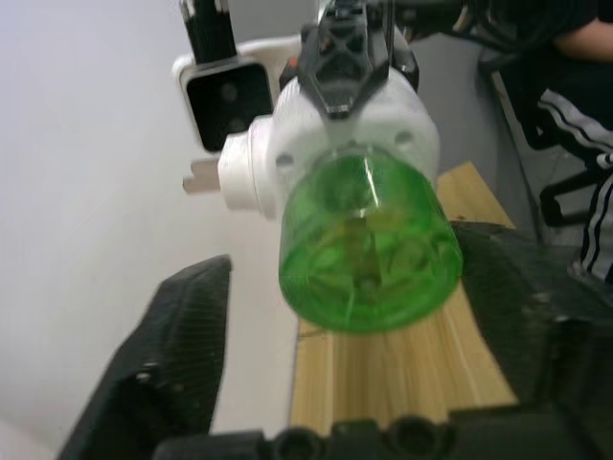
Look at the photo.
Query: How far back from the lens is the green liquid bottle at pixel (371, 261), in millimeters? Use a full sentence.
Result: The camera is separated from the green liquid bottle at pixel (371, 261) by 94 millimeters.
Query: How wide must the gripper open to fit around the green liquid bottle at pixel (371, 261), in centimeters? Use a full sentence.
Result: The true width of the green liquid bottle at pixel (371, 261) is 4.5 centimeters.
